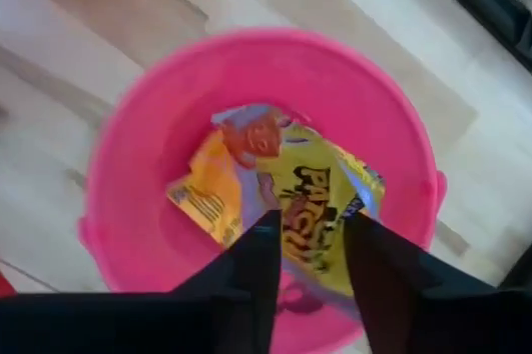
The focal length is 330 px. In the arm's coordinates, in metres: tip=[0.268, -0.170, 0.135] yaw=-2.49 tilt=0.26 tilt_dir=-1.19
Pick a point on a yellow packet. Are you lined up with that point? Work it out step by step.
Yellow packet: at (296, 210)
Going straight down, the gripper lands at: (320, 227)
Offset right in the picture: about -0.008 m
Offset up in the picture: about 0.005 m
Picture right, in the arm's axes = (cos(yaw), sin(yaw)) = (cos(-2.49), sin(-2.49)) = (-0.795, -0.606)
Picture up, in the arm's axes = (-sin(yaw), cos(yaw)) = (0.606, -0.795)
Move = offset right * picture right + offset up * picture up = -0.008 * (-0.795, -0.606) + 0.005 * (0.606, -0.795) = (0.009, 0.001) m
Target = tip + move = (0.268, -0.170) + (0.009, 0.001) = (0.277, -0.169) m
Length of the move = sqrt(0.009^2 + 0.001^2) = 0.009 m
Lined up (within 0.02 m)? 0.009 < 0.02, so yes
